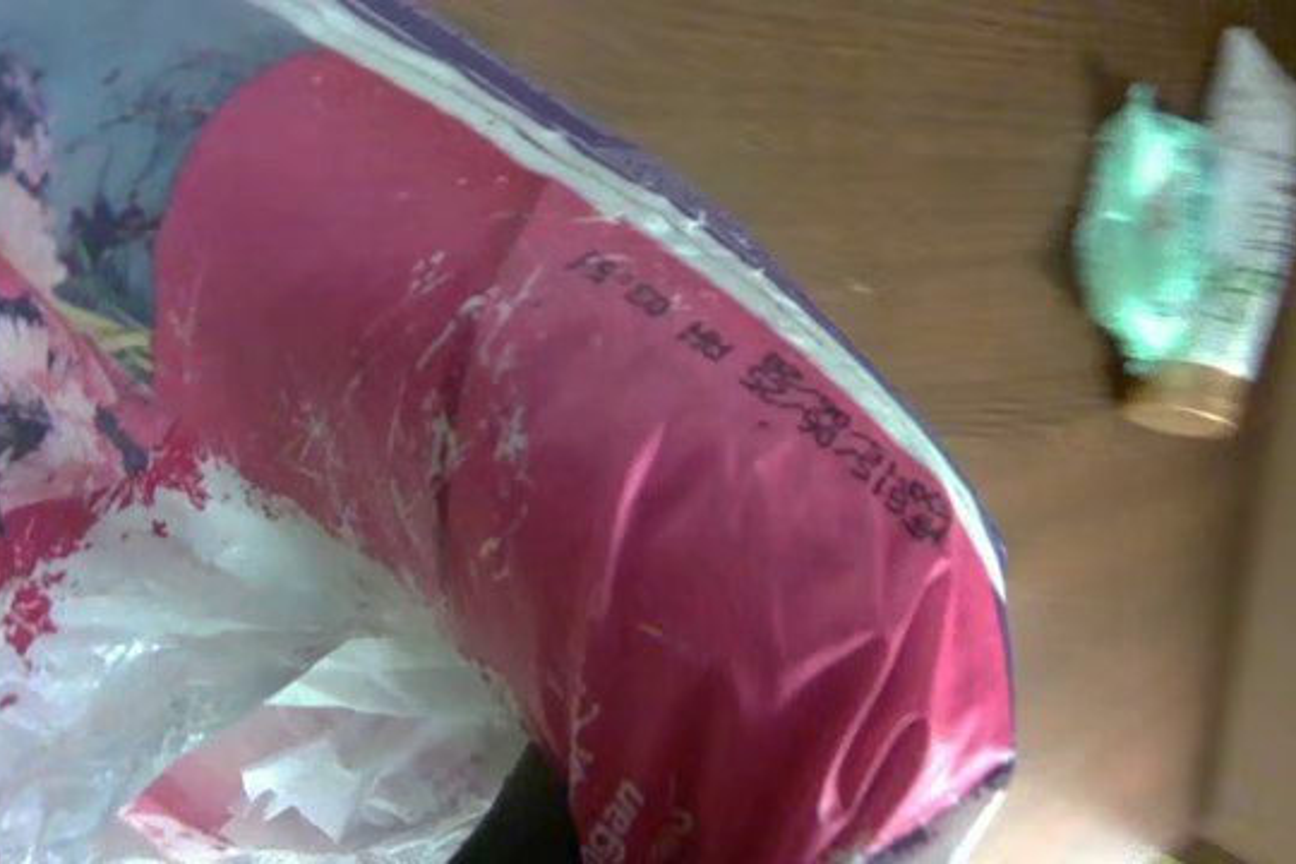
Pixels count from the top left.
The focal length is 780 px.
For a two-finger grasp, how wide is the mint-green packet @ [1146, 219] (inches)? 2.3 inches.
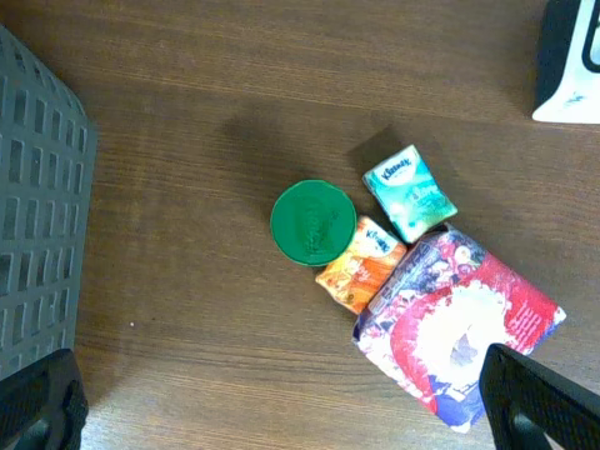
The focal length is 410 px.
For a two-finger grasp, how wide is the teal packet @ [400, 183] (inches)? 2.0 inches.
